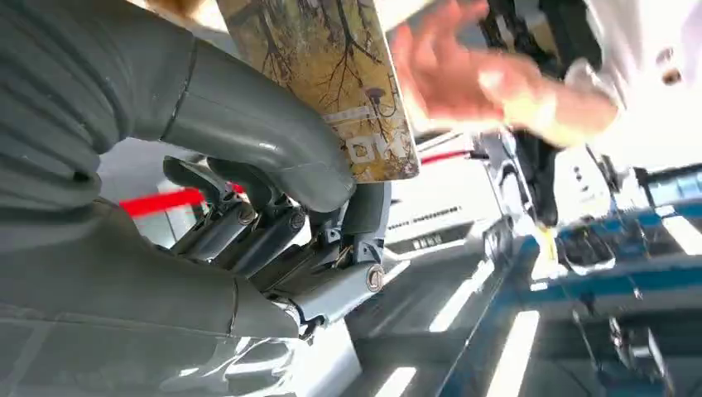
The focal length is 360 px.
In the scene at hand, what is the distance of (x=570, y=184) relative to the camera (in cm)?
172.9

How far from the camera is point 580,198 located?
5.668ft

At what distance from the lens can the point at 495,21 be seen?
6.088ft

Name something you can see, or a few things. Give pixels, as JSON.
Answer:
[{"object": "card", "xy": [331, 83]}]
